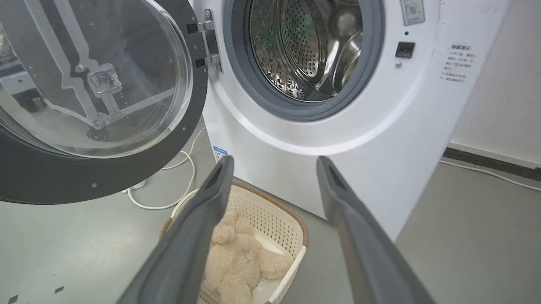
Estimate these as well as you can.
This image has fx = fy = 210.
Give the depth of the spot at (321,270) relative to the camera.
50.9cm
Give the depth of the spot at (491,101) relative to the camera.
63.5cm
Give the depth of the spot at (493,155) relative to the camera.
69.7cm
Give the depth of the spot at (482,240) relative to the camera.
53.0cm
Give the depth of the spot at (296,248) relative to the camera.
48.2cm
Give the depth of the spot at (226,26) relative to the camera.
45.9cm
